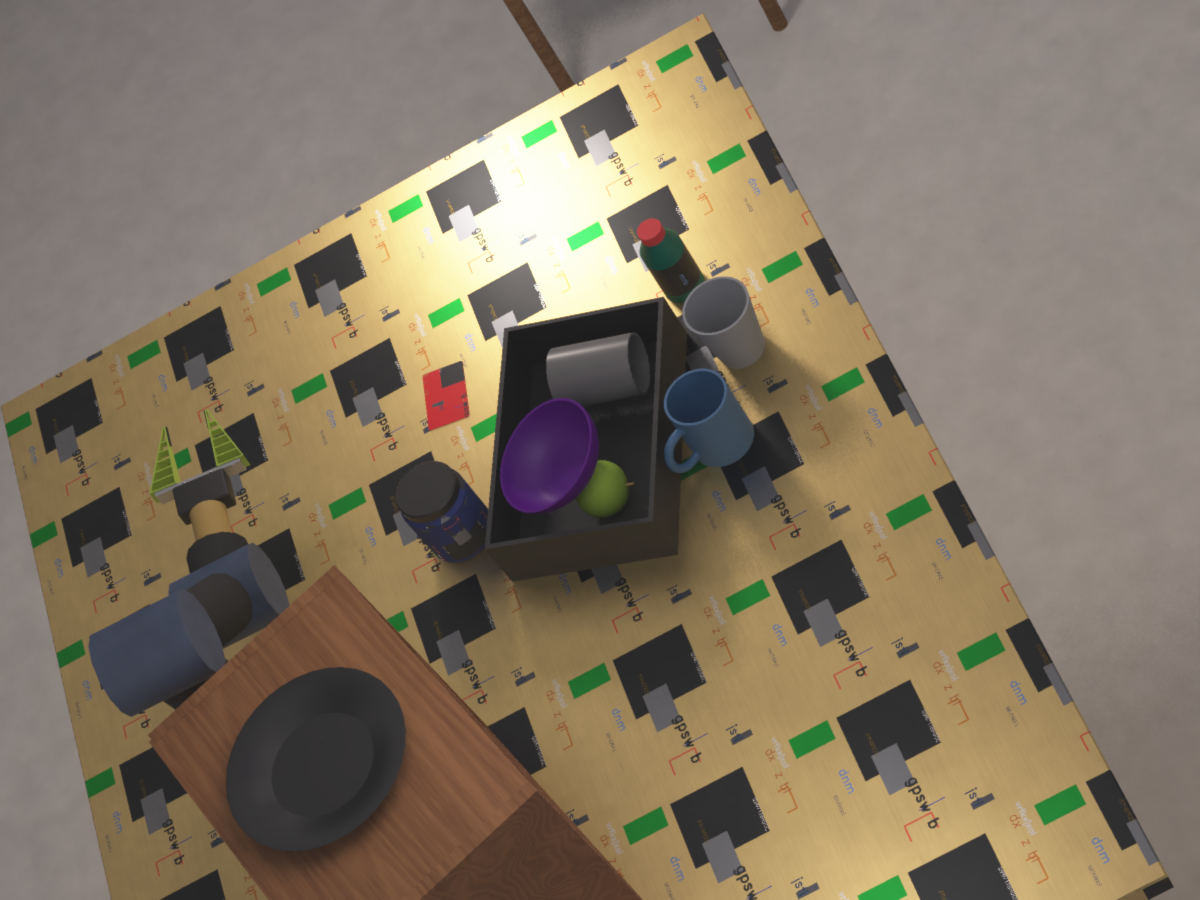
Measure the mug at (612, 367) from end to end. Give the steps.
Actual span ~ 12.1 cm
Endpoints: (548, 380), (648, 361)
Span in pixels = sqrt((648 - 548)**2 + (380 - 361)**2) = 102 px
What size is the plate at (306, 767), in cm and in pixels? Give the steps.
Actual span ~ 18.8 cm
Endpoints: (243, 830), (387, 687)
Span in pixels = sqrt((387 - 243)**2 + (830 - 687)**2) = 203 px
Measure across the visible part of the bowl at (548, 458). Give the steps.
Actual span ~ 13.1 cm
Endpoints: (507, 500), (590, 417)
Span in pixels = sqrt((590 - 507)**2 + (500 - 417)**2) = 117 px
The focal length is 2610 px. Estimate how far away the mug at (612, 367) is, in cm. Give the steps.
Depth = focal length * actual span / span in pixels = 2610 * 12.1 / 102 = 309.6 cm
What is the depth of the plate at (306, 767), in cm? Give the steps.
Depth = focal length * actual span / span in pixels = 2610 * 18.8 / 203 = 241.7 cm
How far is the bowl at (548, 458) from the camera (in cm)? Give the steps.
Depth = focal length * actual span / span in pixels = 2610 * 13.1 / 117 = 292.2 cm
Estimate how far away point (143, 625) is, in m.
2.603
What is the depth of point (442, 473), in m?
2.925
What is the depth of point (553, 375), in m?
2.948
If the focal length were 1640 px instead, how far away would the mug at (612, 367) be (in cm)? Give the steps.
Depth = focal length * actual span / span in pixels = 1640 * 12.1 / 102 = 194.5 cm
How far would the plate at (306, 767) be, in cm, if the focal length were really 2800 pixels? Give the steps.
Depth = focal length * actual span / span in pixels = 2800 * 18.8 / 203 = 259.3 cm
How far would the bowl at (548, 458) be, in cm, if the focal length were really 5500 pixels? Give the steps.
Depth = focal length * actual span / span in pixels = 5500 * 13.1 / 117 = 615.8 cm
